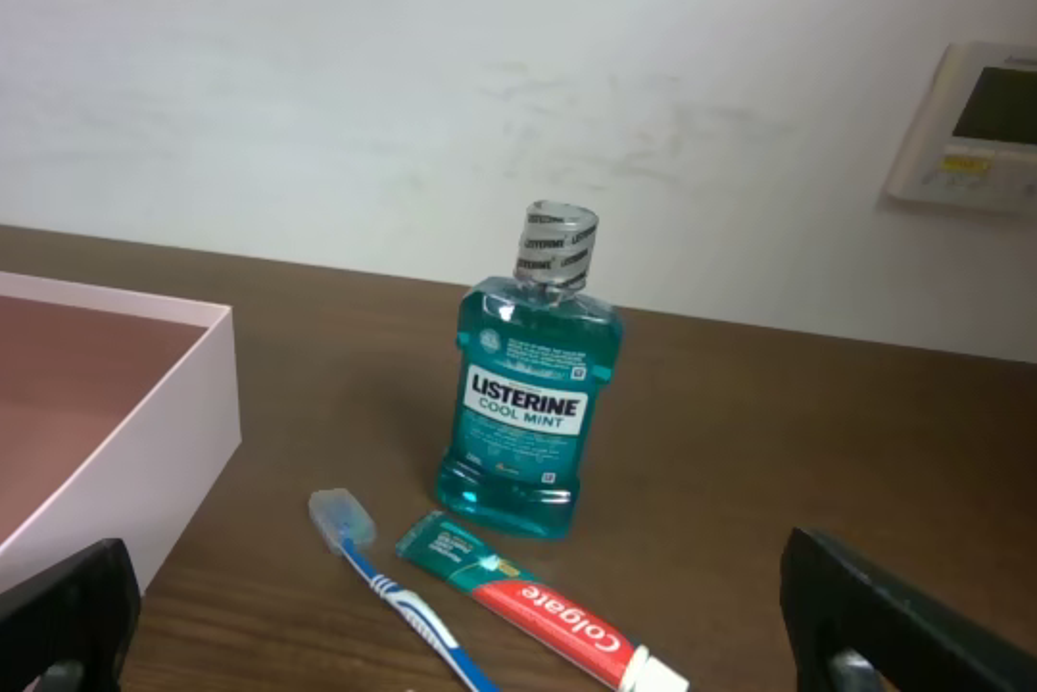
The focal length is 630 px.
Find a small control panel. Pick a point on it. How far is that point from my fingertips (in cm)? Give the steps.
Where the fingertips would meet: pixel (434, 572), depth ≈ 9.5 cm
Small control panel: pixel (980, 123), depth ≈ 51.4 cm
Ahead = object depth - fingertip depth = 51.4 - 9.5 = 41.9 cm
Right of the fingertips ≈ 45.3 cm
Down from the fingertips ≈ -21.8 cm
Total distance = √(ahead² + right² + down²) = √(41.9² + 45.3² + (-21.8)²) = 65.4 cm
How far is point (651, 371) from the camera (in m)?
0.517
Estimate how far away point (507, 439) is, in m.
0.308
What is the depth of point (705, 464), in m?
0.412
